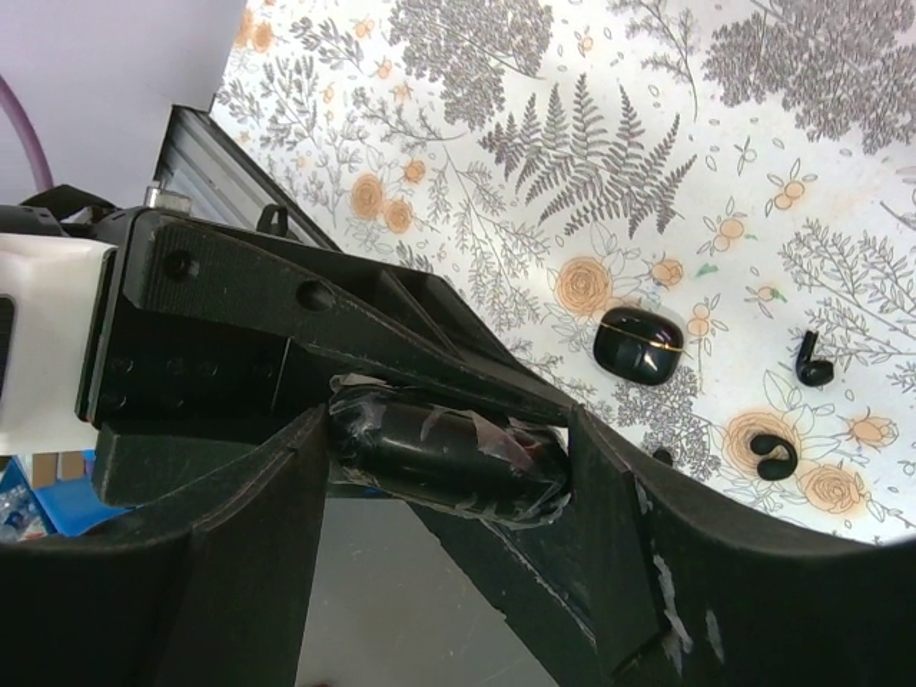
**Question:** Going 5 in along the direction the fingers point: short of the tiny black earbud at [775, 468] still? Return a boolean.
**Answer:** False

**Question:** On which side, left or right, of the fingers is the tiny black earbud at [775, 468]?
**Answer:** Right

